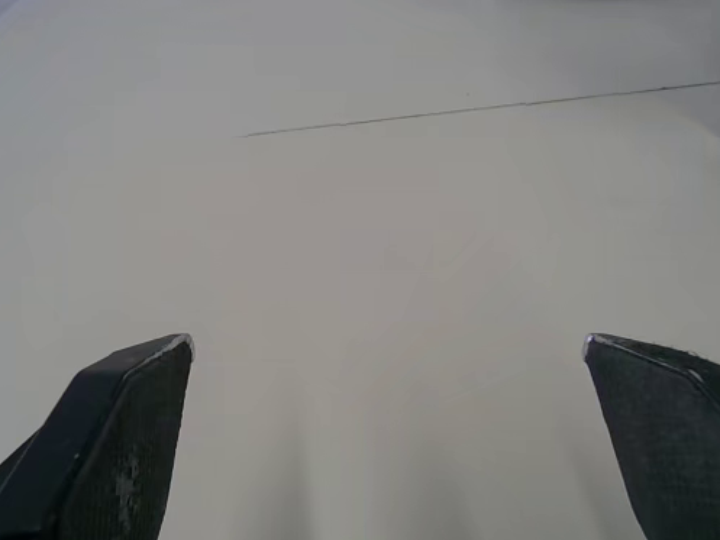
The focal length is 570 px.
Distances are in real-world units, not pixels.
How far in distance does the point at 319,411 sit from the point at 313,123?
0.20m

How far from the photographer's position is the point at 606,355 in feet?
0.31

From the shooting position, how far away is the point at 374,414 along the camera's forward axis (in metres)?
0.17

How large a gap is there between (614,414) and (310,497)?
87 mm

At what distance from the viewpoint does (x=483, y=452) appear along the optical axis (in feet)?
0.51

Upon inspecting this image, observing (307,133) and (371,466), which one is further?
(307,133)

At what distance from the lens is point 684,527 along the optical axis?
2.85 inches

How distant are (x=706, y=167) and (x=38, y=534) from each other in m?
0.29

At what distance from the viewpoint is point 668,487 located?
7.6 cm

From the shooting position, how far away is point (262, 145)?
311 mm

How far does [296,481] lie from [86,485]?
0.10m

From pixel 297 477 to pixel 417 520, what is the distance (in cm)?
3.4

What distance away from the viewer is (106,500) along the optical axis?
62 mm

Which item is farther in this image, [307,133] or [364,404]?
[307,133]

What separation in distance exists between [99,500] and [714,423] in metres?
0.07

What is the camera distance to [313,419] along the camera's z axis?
168mm

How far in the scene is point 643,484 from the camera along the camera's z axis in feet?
0.27

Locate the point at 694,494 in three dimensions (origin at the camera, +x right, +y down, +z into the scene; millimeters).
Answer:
(42, 28, 71)

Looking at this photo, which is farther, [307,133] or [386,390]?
[307,133]

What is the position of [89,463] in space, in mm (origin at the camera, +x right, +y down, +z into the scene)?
(-29, 21, 59)

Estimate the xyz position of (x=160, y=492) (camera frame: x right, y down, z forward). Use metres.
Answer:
(-0.029, 0.032, 0.080)
